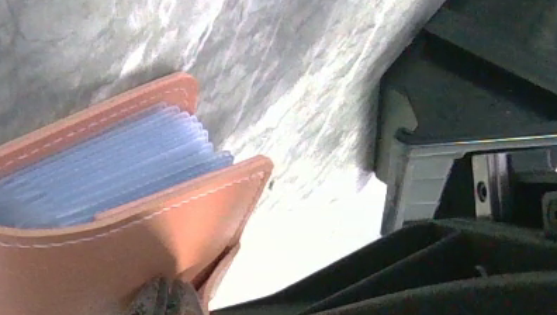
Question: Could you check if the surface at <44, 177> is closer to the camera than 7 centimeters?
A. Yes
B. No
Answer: B. No

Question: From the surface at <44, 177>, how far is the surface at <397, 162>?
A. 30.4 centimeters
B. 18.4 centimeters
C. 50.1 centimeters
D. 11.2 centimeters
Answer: B. 18.4 centimeters

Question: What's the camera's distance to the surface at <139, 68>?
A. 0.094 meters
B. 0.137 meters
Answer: B. 0.137 meters

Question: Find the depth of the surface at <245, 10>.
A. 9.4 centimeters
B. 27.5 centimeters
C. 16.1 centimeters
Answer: C. 16.1 centimeters

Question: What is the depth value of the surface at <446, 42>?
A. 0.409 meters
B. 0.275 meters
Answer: B. 0.275 meters

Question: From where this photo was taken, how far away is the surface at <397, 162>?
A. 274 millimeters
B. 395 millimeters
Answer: A. 274 millimeters

